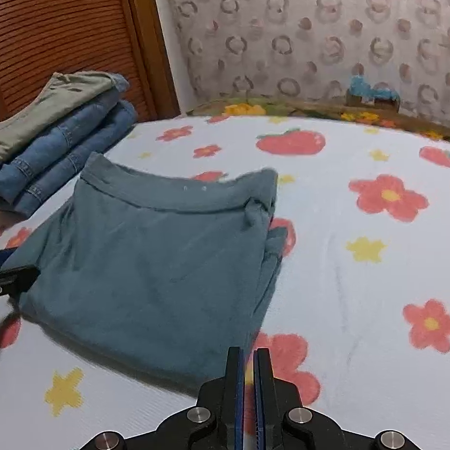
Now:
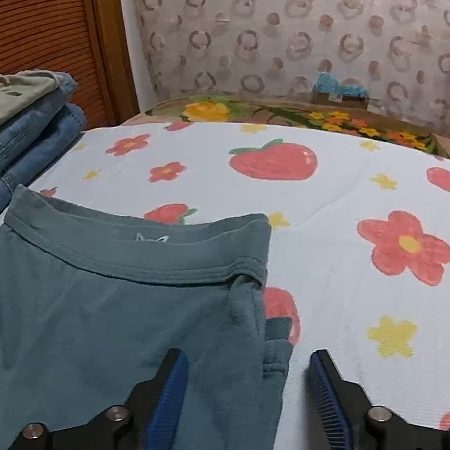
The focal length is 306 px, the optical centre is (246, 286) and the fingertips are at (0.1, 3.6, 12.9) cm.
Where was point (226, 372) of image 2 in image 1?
[238, 255]
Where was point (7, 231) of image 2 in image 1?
[83, 183]
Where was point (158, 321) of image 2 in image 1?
[197, 233]
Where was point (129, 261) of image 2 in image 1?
[177, 201]
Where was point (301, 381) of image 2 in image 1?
[292, 271]
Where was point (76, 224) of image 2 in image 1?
[137, 179]
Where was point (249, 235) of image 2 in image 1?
[261, 177]
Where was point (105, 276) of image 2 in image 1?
[158, 210]
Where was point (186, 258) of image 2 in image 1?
[217, 196]
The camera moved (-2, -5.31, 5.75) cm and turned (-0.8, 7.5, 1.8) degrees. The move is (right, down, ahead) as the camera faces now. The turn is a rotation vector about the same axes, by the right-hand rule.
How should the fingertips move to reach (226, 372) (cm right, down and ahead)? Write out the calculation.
Same point in image 1: (238, 255)
Lens distortion: small
Without the rotation = (238, 255) rotated by (0.8, -7.5, -1.8) degrees = (196, 251)
Parallax in y = 251 - 372 = -121 px
Pixels from centre = 251 - 286 = -35 px
Depth = (focal length · move down - pixels from centre · move ahead) / parallax = (306 · (-5.31) - (-35) · 5.75) / (-121) = (-1624.86 - (-201.25)) / (-121) = -1423.61 / (-121) = 11.8 cm
Right of the camera = (x - centre x) · depth / focal length = (226 - 246) · 11.8 / 306 = -0.8 cm
Down from the camera = (y - centre y) · depth / focal length = (372 - 286) · 11.8 / 306 = 3.3 cm
From the fingertips = (right, down, depth) - fingertips = (-0.8, 3.3, 11.8) - (0.1, 3.6, 12.9) = (-0.9, -0.3, -1.1) cm
Between the fingers? yes
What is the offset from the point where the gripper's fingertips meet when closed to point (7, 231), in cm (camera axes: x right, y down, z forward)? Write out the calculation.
Same point in image 1: (83, 183)
Lens distortion: too large to triangulate
Depth by eye ≈ 16.0 cm
Right of the camera ≈ -16.4 cm
Down from the camera ≈ -3.8 cm
From the fingertips = (right, down, depth) - fingertips = (-16.4, -3.8, 16.0) - (0.1, 3.6, 12.9) = (-16.5, -7.4, 3.1) cm
Between the fingers? no
